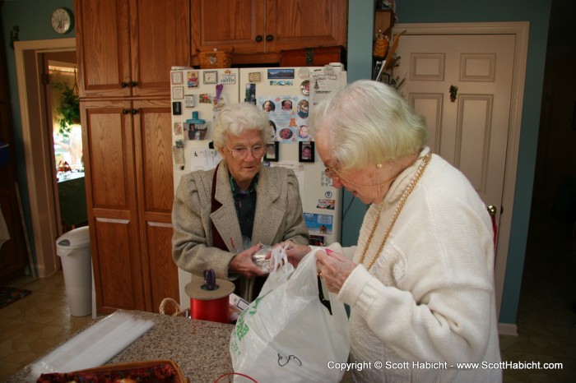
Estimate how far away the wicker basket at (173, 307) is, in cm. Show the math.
Opposite edges: (158, 307), (188, 311)
Physical size ≈ 19.6 cm
Apparent size = √((188 − 158)² + (311 − 307)²) = 30 px
Focal length ≈ 380 px
Distance = focal length × physical size / apparent size = 380 × 19.6 / 30 = 248.3 cm
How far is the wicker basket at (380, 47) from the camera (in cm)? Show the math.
Opposite edges: (381, 38), (381, 58)
Physical size ≈ 11.9 cm
Apparent size = 58 − 38 = 20 px
Distance = focal length × physical size / apparent size = 380 × 11.9 / 20 = 226.1 cm
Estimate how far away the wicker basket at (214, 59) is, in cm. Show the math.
Opposite edges: (197, 57), (231, 57)
Physical size ≈ 20.7 cm
Apparent size = 231 − 197 = 34 px
Distance = focal length × physical size / apparent size = 380 × 20.7 / 34 = 231.4 cm
